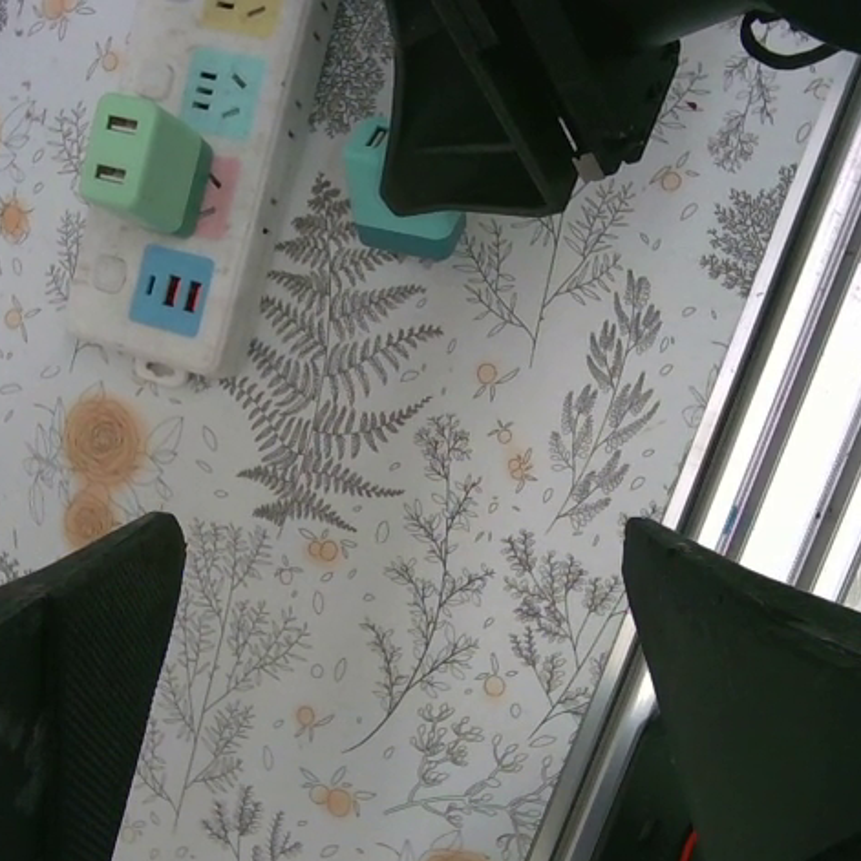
To sit at the horizontal centre of the frame, the white power strip should move right.
Measured along the camera's axes, the move that sends the teal plug at (147, 165) to where the white power strip at (267, 44) is comes to 4 cm right, 6 cm up and 3 cm forward.
